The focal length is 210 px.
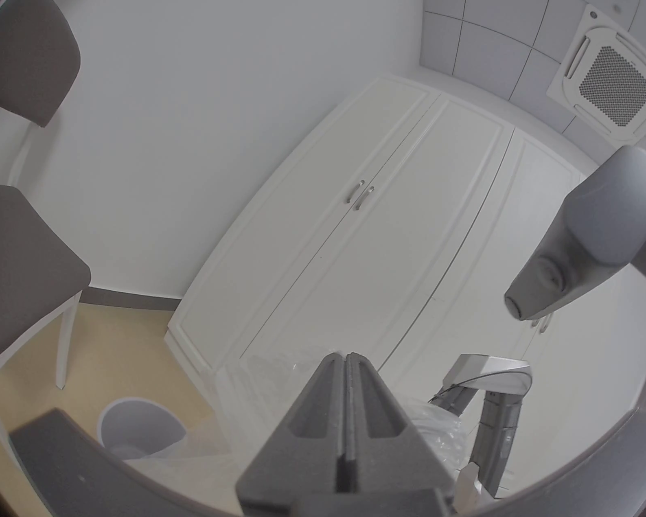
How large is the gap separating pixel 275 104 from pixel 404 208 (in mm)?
767

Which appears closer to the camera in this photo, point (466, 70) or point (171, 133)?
point (171, 133)

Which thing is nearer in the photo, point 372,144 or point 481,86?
point 372,144

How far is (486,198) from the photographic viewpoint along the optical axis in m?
0.610

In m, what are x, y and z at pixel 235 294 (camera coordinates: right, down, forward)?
(-0.340, 0.141, 0.793)

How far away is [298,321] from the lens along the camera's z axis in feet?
2.318

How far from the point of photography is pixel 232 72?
1.969 ft

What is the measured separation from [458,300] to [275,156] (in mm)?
1087

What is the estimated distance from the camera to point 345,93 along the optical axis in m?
1.113

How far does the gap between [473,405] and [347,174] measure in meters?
0.939

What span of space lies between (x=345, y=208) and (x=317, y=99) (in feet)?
2.485

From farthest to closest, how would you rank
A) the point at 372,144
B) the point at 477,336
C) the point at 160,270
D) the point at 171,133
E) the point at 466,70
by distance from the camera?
1. the point at 466,70
2. the point at 160,270
3. the point at 372,144
4. the point at 171,133
5. the point at 477,336

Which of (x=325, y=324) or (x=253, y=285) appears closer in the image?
(x=325, y=324)

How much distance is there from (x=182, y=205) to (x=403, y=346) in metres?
1.026

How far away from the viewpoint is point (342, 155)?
2.648ft

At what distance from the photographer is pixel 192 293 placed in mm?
855

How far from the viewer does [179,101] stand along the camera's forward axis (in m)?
0.544

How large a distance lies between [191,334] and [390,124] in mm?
1252

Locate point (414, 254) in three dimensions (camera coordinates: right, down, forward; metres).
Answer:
(0.297, -0.011, 0.649)

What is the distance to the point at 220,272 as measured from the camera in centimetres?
83.5

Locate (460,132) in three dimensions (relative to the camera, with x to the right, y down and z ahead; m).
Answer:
(0.573, -0.532, 0.687)

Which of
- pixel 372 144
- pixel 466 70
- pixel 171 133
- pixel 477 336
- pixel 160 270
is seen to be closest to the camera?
pixel 477 336

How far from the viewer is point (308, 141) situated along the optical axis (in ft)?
2.853
